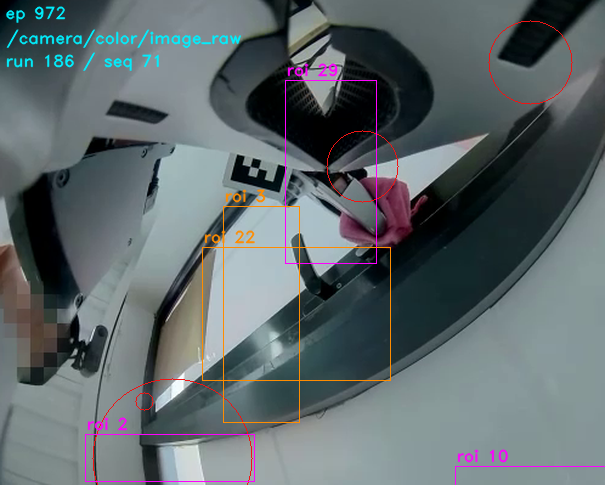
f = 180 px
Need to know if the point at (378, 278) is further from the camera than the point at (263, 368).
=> nope
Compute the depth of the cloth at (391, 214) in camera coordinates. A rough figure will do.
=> 21 cm
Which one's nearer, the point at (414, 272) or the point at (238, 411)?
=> the point at (414, 272)
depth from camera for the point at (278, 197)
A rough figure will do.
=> 19 cm
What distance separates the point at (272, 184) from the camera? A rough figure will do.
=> 19 cm
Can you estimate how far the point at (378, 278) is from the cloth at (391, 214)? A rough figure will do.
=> 9 cm
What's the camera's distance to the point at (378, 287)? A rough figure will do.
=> 17 cm
